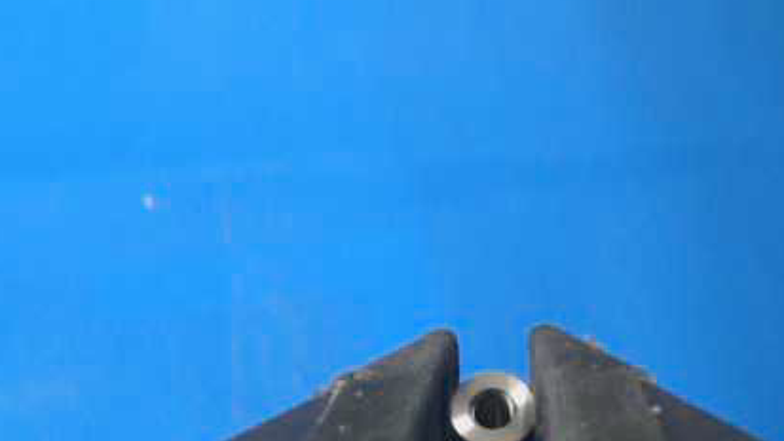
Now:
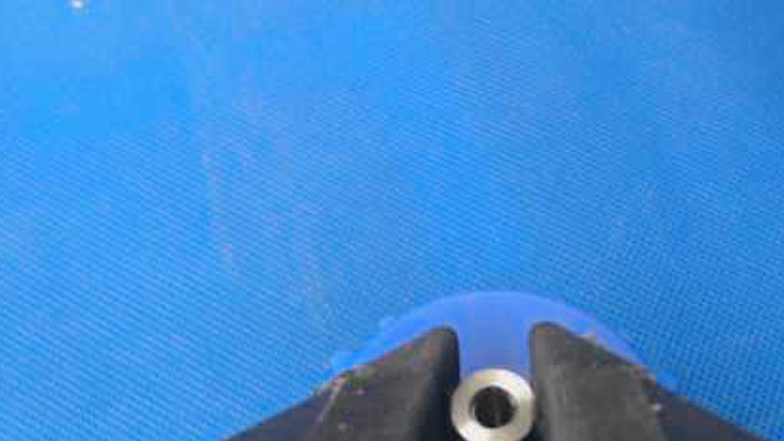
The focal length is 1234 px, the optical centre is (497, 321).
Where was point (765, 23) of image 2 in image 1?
[697, 292]
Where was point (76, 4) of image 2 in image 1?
[148, 203]
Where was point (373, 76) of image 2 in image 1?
[376, 297]
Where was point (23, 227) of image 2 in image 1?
[83, 388]
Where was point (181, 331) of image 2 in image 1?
out of view
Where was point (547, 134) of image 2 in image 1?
[508, 364]
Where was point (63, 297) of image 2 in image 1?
out of view
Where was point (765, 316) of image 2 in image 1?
out of view
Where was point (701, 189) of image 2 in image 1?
hidden
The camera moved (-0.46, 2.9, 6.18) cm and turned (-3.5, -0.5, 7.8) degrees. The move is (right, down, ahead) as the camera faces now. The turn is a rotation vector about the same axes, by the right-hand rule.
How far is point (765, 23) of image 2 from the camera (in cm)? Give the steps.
Same point in image 1: (697, 292)
Lens distortion: small
With the camera's turn undone = (697, 292) rotated by (3.5, 0.5, -7.8) degrees = (698, 189)
Parallax in y = 189 − 23 = 166 px
Pixels from centre = 189 − 321 = -132 px
Depth = (focal length × move down − pixels from centre × move ahead) ÷ parallax = (1234 × 2.9 − (-132) × 6.18) ÷ 166 = (3578.6 − (-815.76)) ÷ 166 = 4394.36 ÷ 166 = 26.5 cm
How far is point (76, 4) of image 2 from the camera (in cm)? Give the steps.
Same point in image 1: (148, 203)
Lens distortion: small
With the camera's turn undone = (148, 203) rotated by (3.5, 0.5, -7.8) degrees = (139, 175)
Parallax in y = 175 − 4 = 171 px
Pixels from centre = 175 − 321 = -146 px
Depth = (focal length × move down − pixels from centre × move ahead) ÷ parallax = (1234 × 2.9 − (-146) × 6.18) ÷ 171 = (3578.6 − (-902.28)) ÷ 171 = 4480.88 ÷ 171 = 26.2 cm
